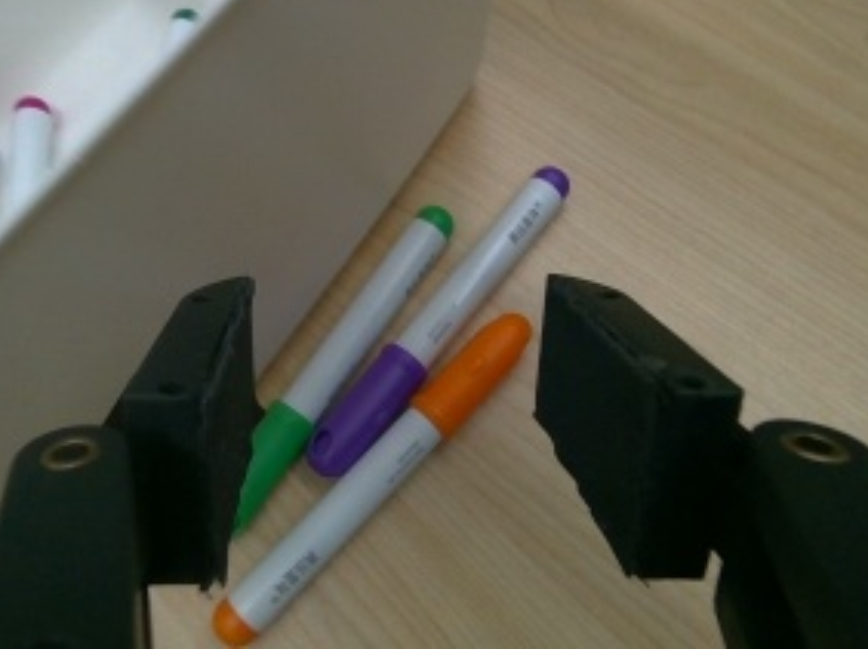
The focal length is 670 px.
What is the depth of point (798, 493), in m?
0.06
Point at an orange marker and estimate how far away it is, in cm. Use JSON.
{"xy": [463, 386], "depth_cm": 21.0}
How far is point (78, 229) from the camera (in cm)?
10.5
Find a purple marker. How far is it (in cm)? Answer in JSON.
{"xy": [367, 410], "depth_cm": 21.0}
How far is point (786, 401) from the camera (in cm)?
21.1
